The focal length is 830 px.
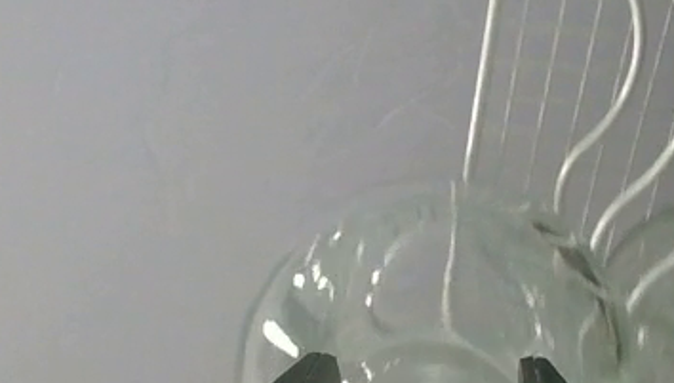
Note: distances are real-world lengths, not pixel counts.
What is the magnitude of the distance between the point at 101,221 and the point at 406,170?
169 millimetres

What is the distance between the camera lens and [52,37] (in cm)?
46.9

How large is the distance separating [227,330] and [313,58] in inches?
6.27

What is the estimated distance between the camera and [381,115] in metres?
0.469

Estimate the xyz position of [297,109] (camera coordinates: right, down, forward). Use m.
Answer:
(-0.019, -0.044, 0.469)

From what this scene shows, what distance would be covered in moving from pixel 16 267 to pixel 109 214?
0.058 meters

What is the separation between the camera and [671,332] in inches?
11.97

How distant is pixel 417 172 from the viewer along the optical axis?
46.9 cm

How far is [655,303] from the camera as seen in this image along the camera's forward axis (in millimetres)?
306

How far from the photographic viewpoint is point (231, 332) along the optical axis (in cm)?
47.6

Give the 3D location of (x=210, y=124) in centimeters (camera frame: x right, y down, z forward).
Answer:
(-6.7, -3.5, 47.0)

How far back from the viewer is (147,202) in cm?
47.2

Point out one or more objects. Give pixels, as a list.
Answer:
- clear bottle [444, 286]

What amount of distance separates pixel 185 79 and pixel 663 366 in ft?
0.963

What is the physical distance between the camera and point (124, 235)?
18.65 inches
